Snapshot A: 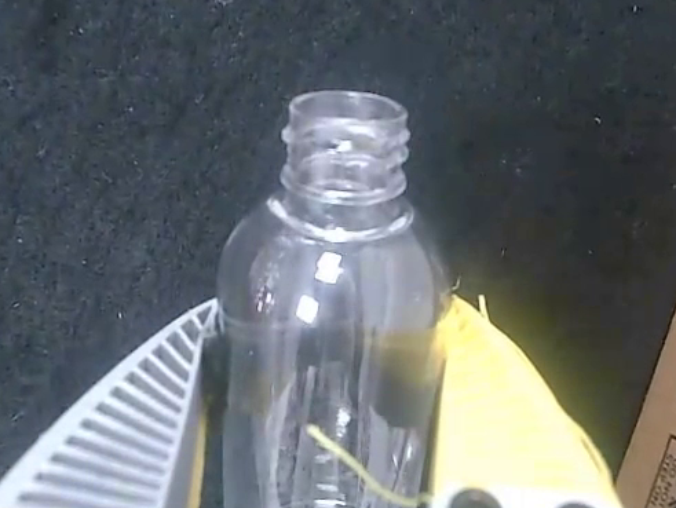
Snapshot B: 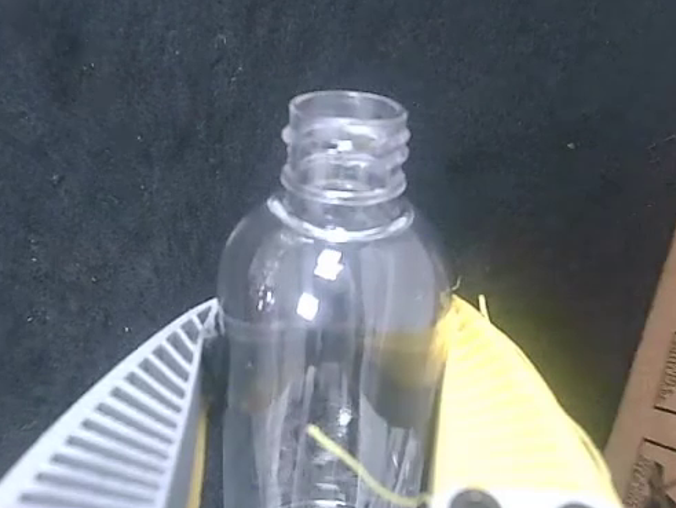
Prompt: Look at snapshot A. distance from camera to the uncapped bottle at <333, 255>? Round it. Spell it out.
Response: Four inches

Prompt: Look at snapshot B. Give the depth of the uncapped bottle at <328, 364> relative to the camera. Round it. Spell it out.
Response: Four inches

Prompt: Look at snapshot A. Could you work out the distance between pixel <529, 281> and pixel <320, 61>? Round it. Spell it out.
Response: Three inches

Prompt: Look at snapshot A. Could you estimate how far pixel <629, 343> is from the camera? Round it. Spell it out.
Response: Seven inches

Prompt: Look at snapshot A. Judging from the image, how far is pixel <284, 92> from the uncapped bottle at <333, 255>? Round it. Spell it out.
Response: Three inches

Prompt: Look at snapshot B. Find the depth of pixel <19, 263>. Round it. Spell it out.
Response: Seven inches

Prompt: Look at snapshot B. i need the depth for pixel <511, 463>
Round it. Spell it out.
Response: Four inches

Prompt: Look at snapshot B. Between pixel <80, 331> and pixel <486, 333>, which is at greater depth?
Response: Pixel <80, 331>

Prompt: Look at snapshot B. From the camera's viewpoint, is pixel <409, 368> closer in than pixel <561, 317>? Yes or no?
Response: Yes

